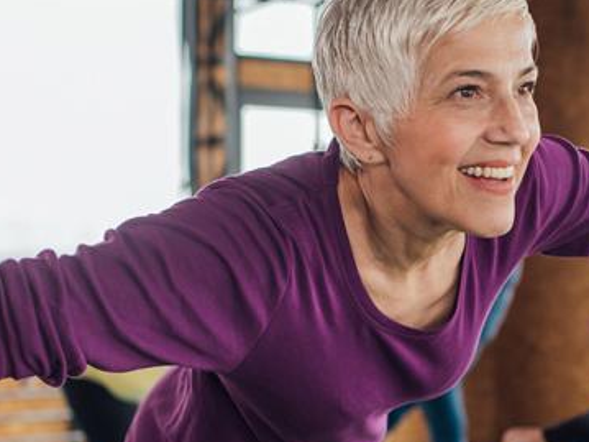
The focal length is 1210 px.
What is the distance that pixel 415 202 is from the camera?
1362 millimetres

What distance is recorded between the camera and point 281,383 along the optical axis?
4.63ft

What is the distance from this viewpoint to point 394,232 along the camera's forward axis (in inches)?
56.0

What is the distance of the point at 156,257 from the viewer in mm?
1283

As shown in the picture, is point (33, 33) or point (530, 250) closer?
point (530, 250)

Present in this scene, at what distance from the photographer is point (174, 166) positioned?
21.5ft

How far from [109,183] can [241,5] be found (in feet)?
3.95

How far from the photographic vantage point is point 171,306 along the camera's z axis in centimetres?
127

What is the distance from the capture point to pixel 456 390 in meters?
3.94

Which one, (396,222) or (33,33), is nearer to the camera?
(396,222)

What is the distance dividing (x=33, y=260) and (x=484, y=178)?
489 mm

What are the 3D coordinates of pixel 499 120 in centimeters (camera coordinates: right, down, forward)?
(22, -11, 132)

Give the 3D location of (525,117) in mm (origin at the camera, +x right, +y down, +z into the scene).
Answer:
(260, -116, 1352)

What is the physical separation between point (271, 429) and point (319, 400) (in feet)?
0.37

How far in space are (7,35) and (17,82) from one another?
0.24 metres

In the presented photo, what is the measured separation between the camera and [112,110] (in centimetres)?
641

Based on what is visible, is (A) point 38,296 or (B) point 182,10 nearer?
(A) point 38,296

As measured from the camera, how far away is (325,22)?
4.58ft

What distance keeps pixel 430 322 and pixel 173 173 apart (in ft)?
16.8

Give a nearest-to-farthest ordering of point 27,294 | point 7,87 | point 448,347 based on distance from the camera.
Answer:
point 27,294 → point 448,347 → point 7,87

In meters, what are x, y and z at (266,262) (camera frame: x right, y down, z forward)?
(-0.03, 0.04, 1.33)

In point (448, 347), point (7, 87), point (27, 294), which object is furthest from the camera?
point (7, 87)

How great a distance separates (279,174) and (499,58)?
31 centimetres
